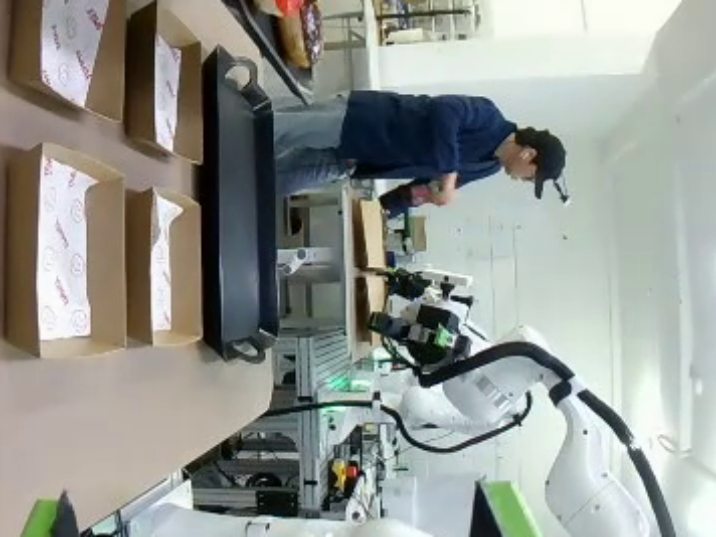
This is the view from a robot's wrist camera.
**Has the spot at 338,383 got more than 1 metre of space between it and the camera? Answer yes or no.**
yes

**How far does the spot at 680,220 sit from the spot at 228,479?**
2.97 metres

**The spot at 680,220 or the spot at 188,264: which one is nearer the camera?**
the spot at 188,264

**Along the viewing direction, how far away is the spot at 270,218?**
1.12 metres

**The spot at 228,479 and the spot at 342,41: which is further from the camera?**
the spot at 342,41

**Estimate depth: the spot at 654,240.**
4.62 metres

